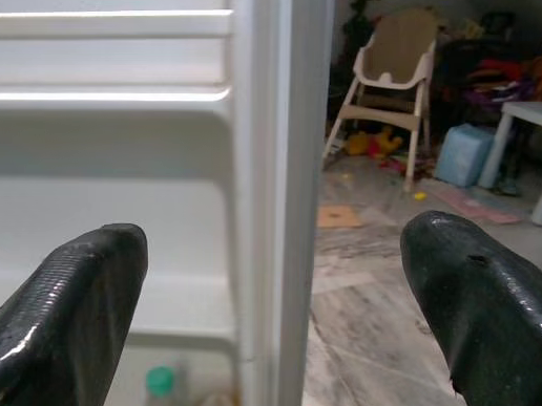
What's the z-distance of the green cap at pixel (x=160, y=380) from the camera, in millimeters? ~437 millimeters
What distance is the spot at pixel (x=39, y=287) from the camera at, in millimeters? ~65 millimeters
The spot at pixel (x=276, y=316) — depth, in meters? ~0.403 meters
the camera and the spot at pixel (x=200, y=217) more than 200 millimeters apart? yes
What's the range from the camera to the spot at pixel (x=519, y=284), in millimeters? ~69 millimeters
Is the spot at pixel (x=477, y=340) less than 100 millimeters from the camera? yes
